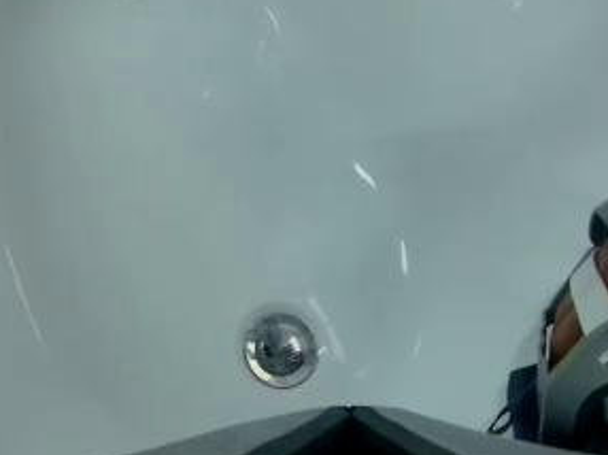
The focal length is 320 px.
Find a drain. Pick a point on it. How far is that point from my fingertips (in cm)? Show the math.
Where the fingertips would meet: pixel (375, 406), depth ≈ 11.0 cm
Drain: pixel (277, 345), depth ≈ 29.1 cm
Forward = object depth - fingertip depth = 29.1 - 11.0 = 18.1 cm
Right of the fingertips ≈ -8.0 cm
Down from the fingertips ≈ 2.8 cm
Distance = √(forward² + right² + down²) = √(18.1² + (-8.0)² + 2.8²) = 20.0 cm
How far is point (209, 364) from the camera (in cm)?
26.5
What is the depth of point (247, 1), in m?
0.367
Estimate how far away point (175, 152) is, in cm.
30.1
